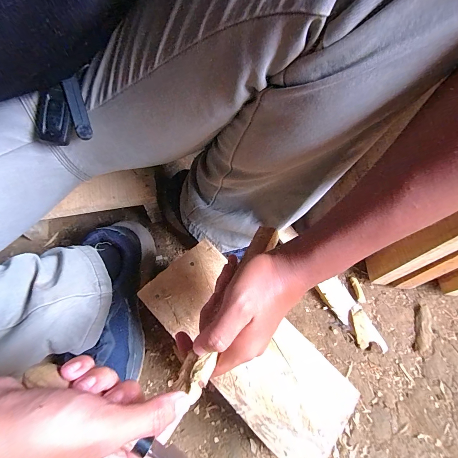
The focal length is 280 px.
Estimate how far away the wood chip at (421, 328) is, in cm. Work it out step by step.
Edge pixels: (424, 304), (422, 353)
Actual size ≈ 8.5 cm
Apparent size = √((424 − 422)² + (353 − 304)²) = 49 px
Distance = focal length × actual size ÷ apparent size = 280 × 8.5 ÷ 49 = 48.6 cm
